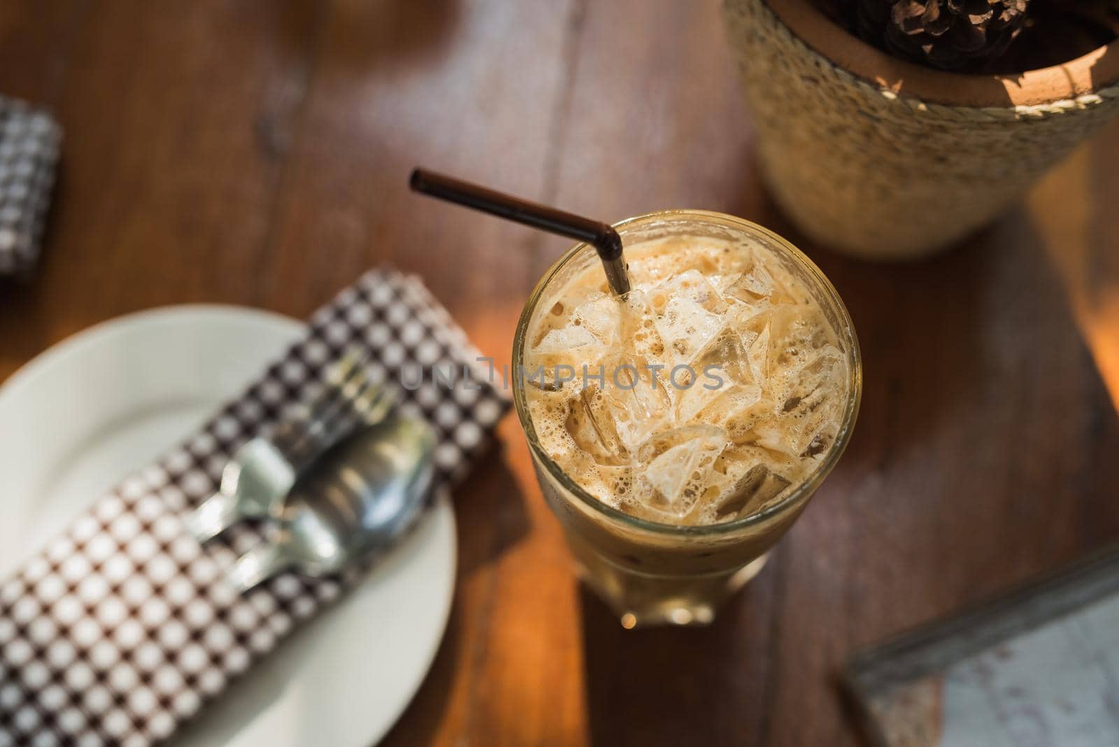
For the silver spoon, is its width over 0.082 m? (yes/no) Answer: No
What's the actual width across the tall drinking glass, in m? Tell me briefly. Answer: The tall drinking glass: about 0.086 m.
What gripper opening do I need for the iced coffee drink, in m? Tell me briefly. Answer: It measures about 0.095 m.
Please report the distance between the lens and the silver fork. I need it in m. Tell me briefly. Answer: Depth: 0.524 m.
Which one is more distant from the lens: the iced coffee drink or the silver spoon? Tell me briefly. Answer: It would be the silver spoon.
